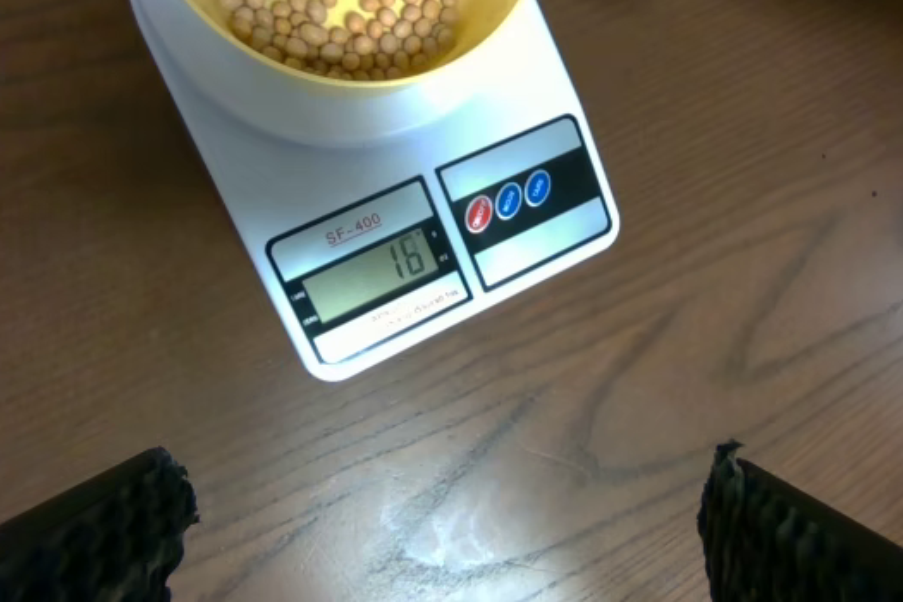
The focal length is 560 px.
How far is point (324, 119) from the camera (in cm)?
19.5
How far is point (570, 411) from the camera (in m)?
0.261
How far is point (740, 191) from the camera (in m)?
0.286
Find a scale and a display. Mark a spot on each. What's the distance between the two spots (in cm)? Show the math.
Scale: at (405, 226), depth ~ 22.3 cm
Display: at (398, 264), depth ~ 22.5 cm
Gap across the image ~ 1.5 cm
Depth gap = 22.5 - 22.3 = 0.2 cm
Total distance = sqrt(gap across the image**2 + depth gap**2) = sqrt(1.5**2 + 0.2**2) = 1.5 cm
